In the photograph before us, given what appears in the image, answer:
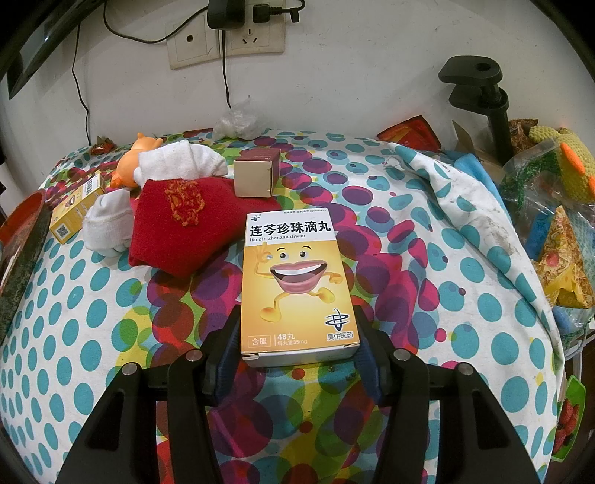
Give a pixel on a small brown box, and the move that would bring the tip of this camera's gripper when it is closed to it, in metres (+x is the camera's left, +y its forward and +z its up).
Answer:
(255, 177), offset (0.030, 0.025, 0.089)

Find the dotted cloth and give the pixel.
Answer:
[93,298]

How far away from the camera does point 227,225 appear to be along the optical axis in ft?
0.461

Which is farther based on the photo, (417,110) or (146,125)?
(146,125)

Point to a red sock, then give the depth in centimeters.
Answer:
(186,227), 12.4 centimeters

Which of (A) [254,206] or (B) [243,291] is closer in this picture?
(B) [243,291]

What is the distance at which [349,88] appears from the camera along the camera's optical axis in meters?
0.230

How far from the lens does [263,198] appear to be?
167mm

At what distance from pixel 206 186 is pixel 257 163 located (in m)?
0.038

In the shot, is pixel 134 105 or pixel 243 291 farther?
pixel 134 105

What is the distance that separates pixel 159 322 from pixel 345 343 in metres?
0.111

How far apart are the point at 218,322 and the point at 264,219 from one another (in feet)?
0.215

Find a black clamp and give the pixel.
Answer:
(483,97)

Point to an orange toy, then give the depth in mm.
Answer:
(130,164), 181 mm

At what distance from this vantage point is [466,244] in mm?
158

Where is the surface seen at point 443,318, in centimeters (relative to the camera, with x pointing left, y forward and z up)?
(-9.4, 12.1, -4.3)

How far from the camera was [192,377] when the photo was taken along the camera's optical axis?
6.2cm

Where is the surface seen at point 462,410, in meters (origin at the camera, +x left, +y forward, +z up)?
(-0.051, 0.043, -0.049)

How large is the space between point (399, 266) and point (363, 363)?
2.81 inches

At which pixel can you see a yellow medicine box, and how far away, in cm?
[296, 283], 10.6 cm

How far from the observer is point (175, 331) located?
4.63 inches

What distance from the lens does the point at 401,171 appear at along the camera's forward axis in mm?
224

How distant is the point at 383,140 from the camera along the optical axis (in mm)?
274
